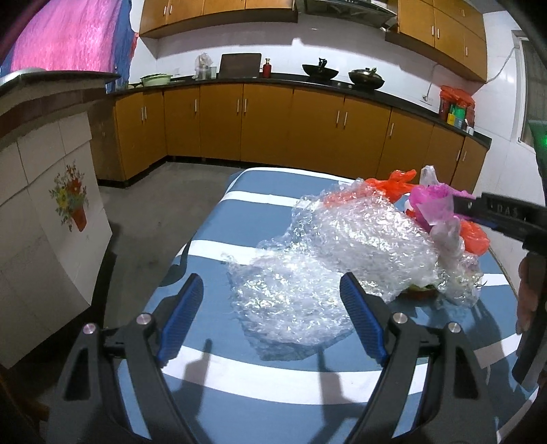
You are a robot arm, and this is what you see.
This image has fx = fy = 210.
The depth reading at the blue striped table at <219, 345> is 14 centimeters.
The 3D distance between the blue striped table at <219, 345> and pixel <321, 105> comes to 159 centimeters.
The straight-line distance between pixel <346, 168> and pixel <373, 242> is 156 centimeters.
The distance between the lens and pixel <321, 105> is 134 centimeters.
